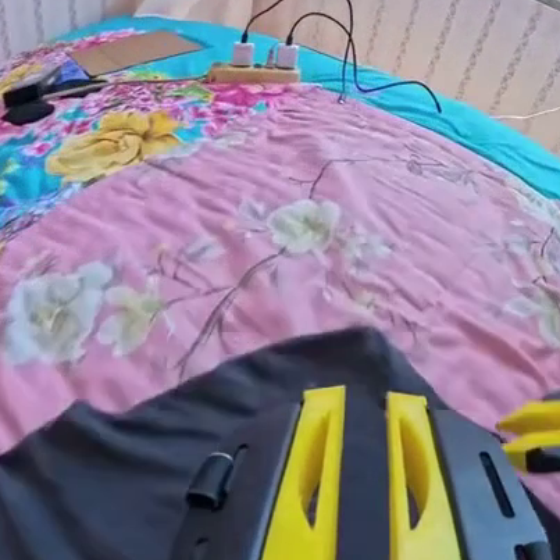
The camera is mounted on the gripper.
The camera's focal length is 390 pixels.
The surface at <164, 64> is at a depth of 910 mm.
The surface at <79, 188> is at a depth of 529 mm.
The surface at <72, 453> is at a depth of 268 mm.
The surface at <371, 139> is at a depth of 641 mm.
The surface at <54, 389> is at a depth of 310 mm.
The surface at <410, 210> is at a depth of 510 mm.
